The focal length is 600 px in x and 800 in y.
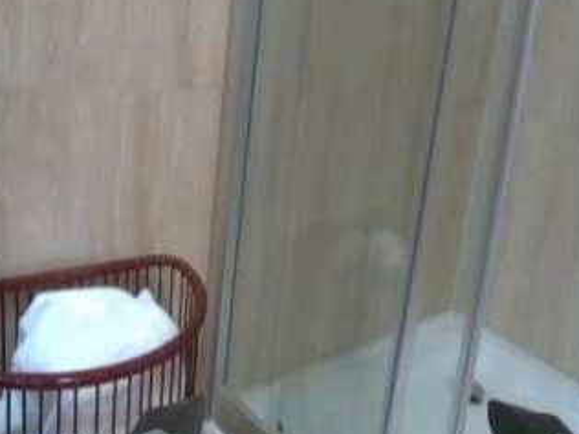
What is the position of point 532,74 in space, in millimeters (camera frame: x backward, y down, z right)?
(-1385, -253, 575)

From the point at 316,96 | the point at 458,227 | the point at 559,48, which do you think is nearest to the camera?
the point at 458,227

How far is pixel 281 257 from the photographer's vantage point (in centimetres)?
98.6

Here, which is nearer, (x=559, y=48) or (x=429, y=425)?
(x=429, y=425)

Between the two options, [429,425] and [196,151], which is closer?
[429,425]

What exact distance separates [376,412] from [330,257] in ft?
0.60

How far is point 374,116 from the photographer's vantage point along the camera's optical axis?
2.722ft

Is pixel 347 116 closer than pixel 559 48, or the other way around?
pixel 347 116

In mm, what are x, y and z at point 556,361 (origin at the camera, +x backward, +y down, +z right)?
(-1470, 272, 672)

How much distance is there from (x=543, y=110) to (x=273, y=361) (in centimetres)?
88.3

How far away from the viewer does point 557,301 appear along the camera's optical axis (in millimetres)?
1458

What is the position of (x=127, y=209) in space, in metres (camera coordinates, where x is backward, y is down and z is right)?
(-0.953, -0.009, -0.252)

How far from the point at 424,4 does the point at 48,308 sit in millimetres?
589

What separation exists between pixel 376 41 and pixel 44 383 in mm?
531

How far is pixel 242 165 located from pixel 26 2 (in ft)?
1.22

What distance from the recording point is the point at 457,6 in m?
0.72

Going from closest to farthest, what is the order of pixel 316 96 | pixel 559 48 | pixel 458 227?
1. pixel 458 227
2. pixel 316 96
3. pixel 559 48

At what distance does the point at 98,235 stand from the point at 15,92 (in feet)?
0.66

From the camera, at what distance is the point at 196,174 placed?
3.329ft

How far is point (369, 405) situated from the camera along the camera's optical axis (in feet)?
2.83

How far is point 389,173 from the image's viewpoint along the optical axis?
0.82m

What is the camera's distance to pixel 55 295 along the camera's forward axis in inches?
33.78

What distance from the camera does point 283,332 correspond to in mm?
994
